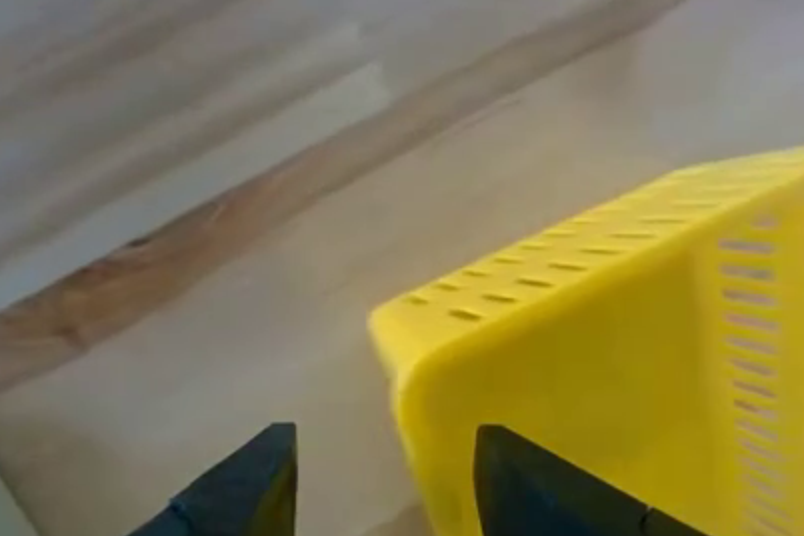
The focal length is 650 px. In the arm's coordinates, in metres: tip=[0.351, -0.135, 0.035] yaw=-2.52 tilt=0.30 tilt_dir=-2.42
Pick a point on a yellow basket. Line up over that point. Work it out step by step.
Yellow basket: at (709, 339)
Where the gripper would land: (398, 456)
Error right in the image ≈ 0.109 m
Error up in the image ≈ -0.002 m
Image right, in the arm's axes = (cos(yaw), sin(yaw)) = (cos(-2.52), sin(-2.52)) = (-0.813, -0.582)
Image up, in the arm's axes = (-sin(yaw), cos(yaw)) = (0.582, -0.813)
Move = error right × image right + error up × image up = 0.109 × (-0.813, -0.582) + (-0.002) × (0.582, -0.813) = (-0.090, -0.062) m
Goal = tip + move = (0.351, -0.135) + (-0.090, -0.062) = (0.261, -0.197) m
Length of the move = √((-0.090)² + (-0.062)²) = 0.109 m
Lined up to begin with (within 0.02 m)? 0.109 ≥ 0.02, so no
